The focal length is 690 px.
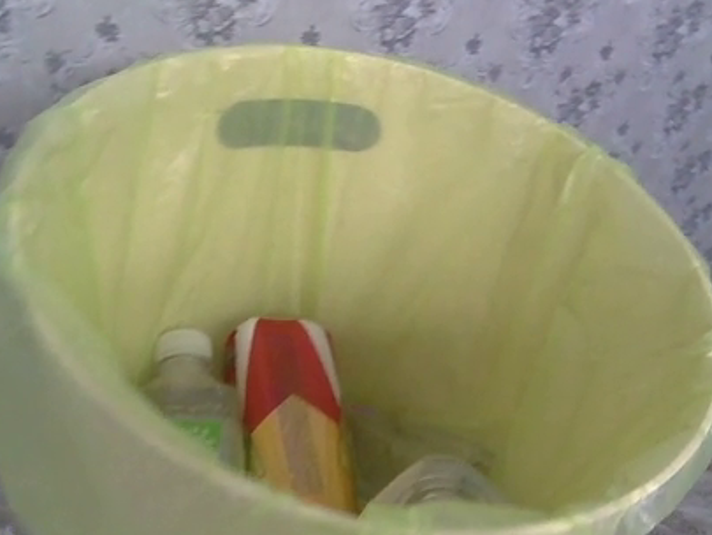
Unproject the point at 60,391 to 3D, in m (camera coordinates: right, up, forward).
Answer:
(-0.078, -0.033, 0.177)

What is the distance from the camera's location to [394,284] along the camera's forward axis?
42.9cm

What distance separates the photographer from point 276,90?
1.158 ft

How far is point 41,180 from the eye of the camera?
236 mm

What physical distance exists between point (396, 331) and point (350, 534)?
28.8 cm

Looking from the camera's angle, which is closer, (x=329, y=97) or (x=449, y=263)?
(x=329, y=97)

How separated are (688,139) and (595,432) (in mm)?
420

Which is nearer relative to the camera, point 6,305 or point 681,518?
point 6,305

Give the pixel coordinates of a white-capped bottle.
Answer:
[188,388]

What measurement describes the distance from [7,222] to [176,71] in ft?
0.426

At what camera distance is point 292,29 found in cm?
41.2

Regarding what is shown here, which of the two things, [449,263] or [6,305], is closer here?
[6,305]

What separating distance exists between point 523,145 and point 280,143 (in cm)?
12.6

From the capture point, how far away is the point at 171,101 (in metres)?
0.317

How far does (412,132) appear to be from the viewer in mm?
378

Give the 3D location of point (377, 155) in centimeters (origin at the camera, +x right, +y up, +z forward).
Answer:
(1.1, 6.1, 38.8)

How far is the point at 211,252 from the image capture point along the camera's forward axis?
391 mm

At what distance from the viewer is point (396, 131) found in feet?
1.242

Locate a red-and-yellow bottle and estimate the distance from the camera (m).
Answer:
(287, 417), 0.376 m
